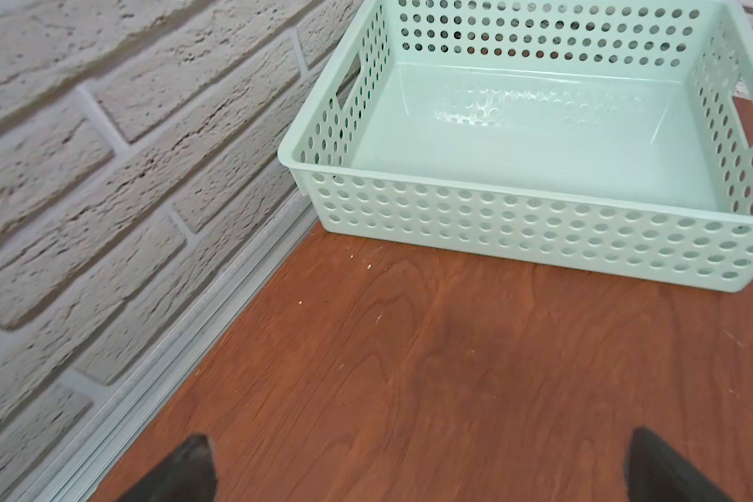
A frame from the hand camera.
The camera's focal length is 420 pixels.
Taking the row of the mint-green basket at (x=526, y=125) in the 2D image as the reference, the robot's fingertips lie below it.
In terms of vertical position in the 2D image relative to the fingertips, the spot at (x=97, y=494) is further down.
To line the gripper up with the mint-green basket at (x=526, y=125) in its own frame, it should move 10 cm to the right and 4 cm down.
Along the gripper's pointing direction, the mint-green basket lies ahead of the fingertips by 33 cm.
